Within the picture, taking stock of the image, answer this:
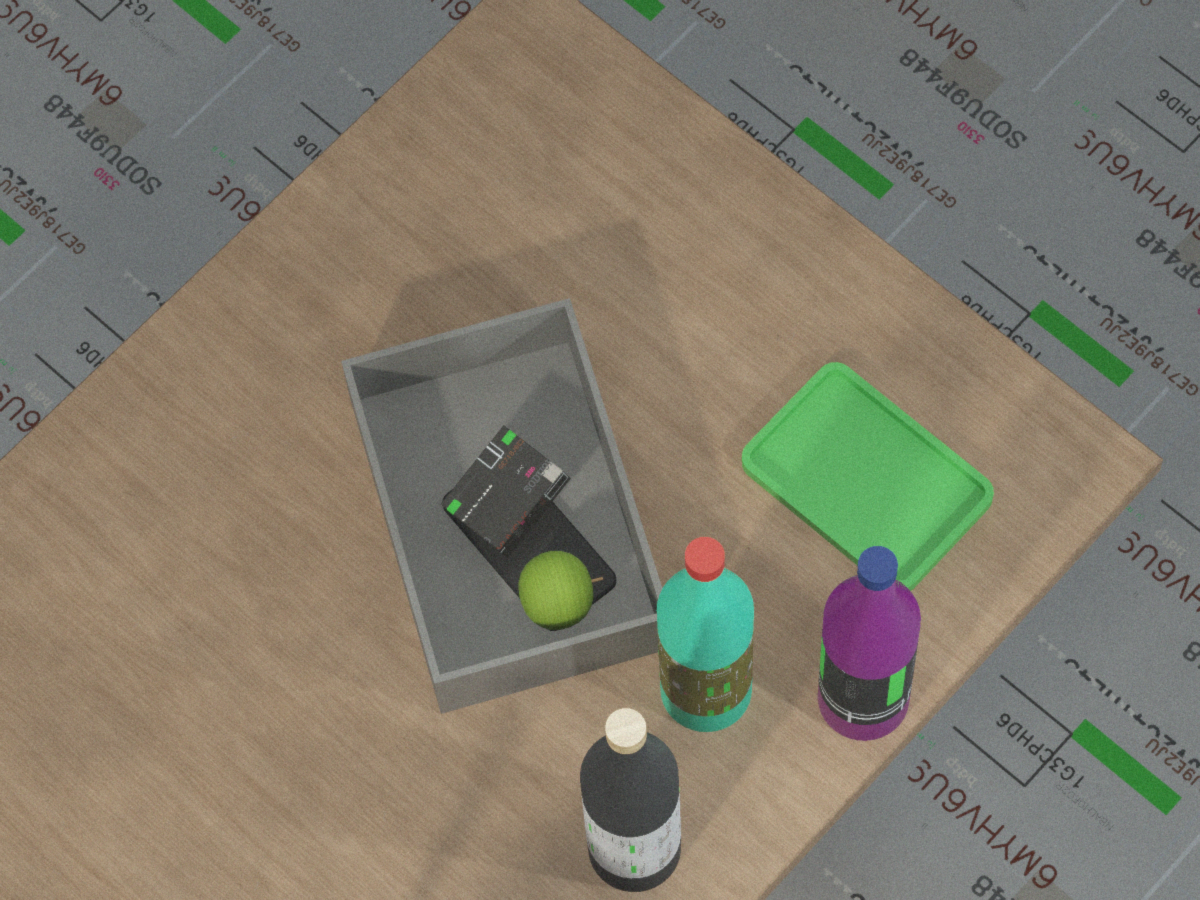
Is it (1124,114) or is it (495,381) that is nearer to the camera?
(495,381)

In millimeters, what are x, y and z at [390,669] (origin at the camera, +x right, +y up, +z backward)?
(-174, -183, -3036)

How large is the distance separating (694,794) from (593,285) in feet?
1.544

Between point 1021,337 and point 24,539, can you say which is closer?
point 24,539

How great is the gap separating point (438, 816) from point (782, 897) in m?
0.962

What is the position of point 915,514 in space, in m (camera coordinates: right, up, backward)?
(0.266, -0.054, -3.073)

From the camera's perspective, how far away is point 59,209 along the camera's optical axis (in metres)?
4.223

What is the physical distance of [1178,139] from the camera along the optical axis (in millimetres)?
4214

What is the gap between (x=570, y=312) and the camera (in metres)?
3.078

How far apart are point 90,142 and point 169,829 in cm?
145.5

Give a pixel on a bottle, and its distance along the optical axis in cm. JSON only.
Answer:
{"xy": [868, 649], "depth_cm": 281.7}

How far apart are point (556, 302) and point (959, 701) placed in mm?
1048

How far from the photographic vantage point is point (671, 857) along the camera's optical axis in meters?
2.918

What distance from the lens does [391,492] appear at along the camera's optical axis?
3.096m

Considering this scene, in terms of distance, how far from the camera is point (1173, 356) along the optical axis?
4.107 metres

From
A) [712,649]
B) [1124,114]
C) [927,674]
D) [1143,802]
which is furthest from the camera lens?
[1124,114]

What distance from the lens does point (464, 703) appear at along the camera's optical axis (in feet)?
9.884

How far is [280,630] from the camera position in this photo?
120.19 inches
